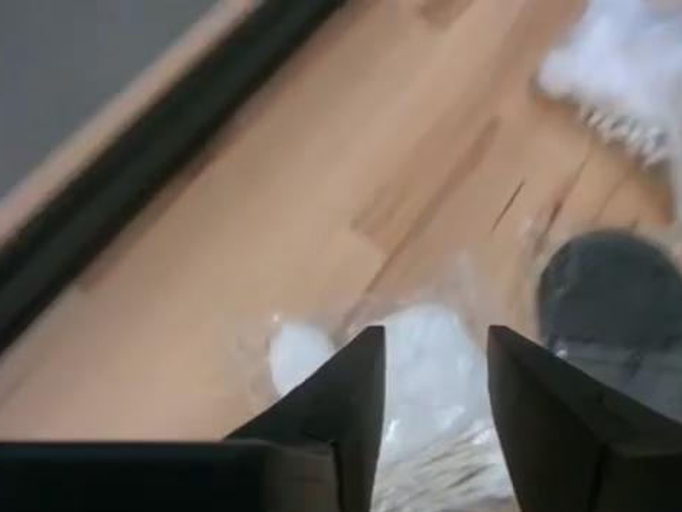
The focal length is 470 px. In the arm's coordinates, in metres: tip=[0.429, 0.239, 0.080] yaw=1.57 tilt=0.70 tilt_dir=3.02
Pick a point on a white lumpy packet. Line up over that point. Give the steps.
White lumpy packet: pixel (419, 360)
Spot straight below the gripper: (412, 375)
Gap right in the picture ~ 0.003 m
Gap up in the picture ~ 0.006 m
Picture right, in the arm's axes = (cos(yaw), sin(yaw)) = (cos(1.57), sin(1.57)) = (0.001, 1.000)
Picture up, in the arm's axes = (-sin(yaw), cos(yaw)) = (-1.000, 0.001)
Move = gap right * picture right + gap up * picture up = 0.003 * (0.001, 1.000) + 0.006 * (-1.000, 0.001) = (-0.006, 0.003) m
New position = tip + move = (0.429, 0.239) + (-0.006, 0.003) = (0.423, 0.242) m
Length of the move = sqrt((-0.006)**2 + 0.003**2) = 0.007 m
Already lined up (within 0.02 m)? 0.007 < 0.02, so yes
